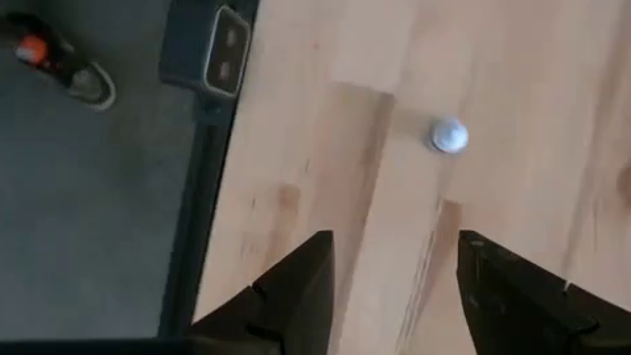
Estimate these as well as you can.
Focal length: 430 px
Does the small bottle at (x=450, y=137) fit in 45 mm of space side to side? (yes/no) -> Yes
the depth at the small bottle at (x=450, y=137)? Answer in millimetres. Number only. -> 227
